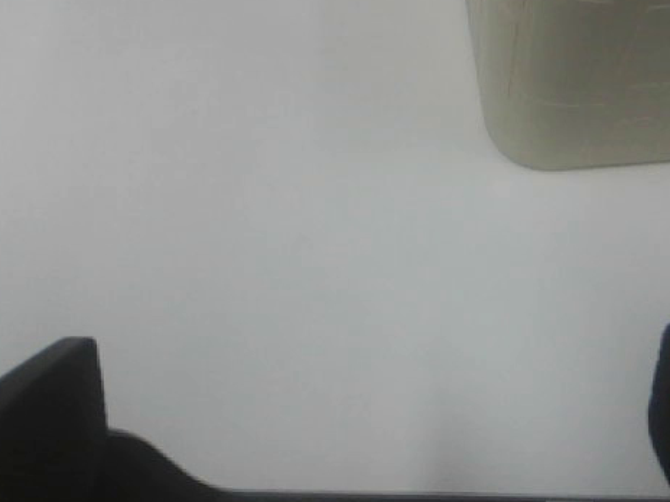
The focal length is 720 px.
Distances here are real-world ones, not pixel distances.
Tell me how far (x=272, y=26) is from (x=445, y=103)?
11.6cm

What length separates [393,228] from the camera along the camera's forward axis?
0.36 metres

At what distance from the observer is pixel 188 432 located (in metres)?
0.33

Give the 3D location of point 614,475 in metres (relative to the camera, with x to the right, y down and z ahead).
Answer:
(0.118, 0.094, 0.309)

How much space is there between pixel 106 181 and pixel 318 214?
0.12m

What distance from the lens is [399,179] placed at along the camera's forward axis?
14.78 inches

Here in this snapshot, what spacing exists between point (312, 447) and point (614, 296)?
0.16 m

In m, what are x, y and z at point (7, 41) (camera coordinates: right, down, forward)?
(-0.194, -0.125, 0.435)

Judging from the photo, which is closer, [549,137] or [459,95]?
[549,137]

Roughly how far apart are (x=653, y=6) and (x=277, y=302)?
209 millimetres

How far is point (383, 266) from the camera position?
0.36 metres

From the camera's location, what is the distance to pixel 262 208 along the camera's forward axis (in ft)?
1.23

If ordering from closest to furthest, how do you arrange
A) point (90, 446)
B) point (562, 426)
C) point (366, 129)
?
point (90, 446), point (562, 426), point (366, 129)

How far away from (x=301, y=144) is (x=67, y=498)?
0.29 m

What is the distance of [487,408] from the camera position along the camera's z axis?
12.78 inches

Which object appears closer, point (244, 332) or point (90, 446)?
point (90, 446)

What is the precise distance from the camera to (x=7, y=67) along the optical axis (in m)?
0.43

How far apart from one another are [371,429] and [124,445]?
109 millimetres

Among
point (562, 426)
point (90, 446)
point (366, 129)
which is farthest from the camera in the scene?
point (366, 129)

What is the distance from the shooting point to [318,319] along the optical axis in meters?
0.35

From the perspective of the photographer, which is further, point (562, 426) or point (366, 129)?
point (366, 129)

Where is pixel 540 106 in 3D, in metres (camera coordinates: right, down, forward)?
(0.091, -0.064, 0.311)

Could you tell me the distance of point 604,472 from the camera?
12.19 inches
